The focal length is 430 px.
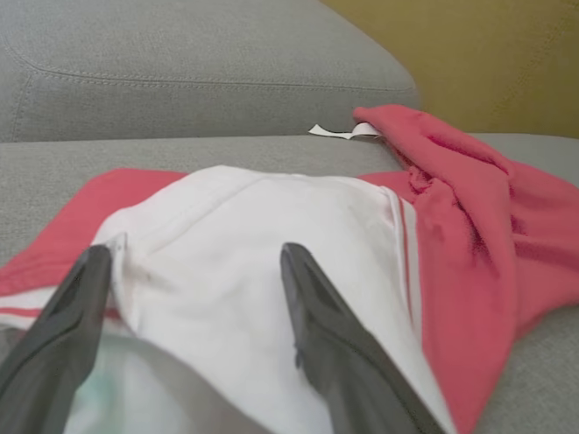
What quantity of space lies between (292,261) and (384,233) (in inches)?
2.86

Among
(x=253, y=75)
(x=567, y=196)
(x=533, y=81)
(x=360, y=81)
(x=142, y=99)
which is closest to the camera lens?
(x=567, y=196)

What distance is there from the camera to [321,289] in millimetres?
93

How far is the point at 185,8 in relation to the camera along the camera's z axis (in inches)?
19.24

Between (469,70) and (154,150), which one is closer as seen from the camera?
(154,150)

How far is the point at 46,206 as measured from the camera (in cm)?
17.5

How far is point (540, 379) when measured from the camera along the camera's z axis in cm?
19.5

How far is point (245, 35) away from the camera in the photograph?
50.0cm

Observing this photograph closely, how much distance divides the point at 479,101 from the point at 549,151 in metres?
0.20

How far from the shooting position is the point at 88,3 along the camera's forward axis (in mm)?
432

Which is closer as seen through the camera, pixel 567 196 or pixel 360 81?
pixel 567 196

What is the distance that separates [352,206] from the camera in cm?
15.3

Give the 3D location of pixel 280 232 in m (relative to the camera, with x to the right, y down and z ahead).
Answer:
(-0.003, 0.004, 0.122)

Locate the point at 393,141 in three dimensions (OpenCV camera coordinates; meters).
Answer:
(0.074, -0.055, 0.336)

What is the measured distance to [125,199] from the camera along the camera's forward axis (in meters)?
0.13

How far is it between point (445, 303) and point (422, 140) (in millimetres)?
162

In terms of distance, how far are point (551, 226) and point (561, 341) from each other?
7.6 cm

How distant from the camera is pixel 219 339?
0.300 ft

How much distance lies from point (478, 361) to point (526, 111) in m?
0.58

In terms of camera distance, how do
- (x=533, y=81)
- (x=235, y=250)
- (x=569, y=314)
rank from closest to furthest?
(x=235, y=250)
(x=569, y=314)
(x=533, y=81)

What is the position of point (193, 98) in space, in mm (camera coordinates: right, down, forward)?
(-98, -123, 434)

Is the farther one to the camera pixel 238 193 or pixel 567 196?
pixel 567 196

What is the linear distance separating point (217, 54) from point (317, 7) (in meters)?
0.32
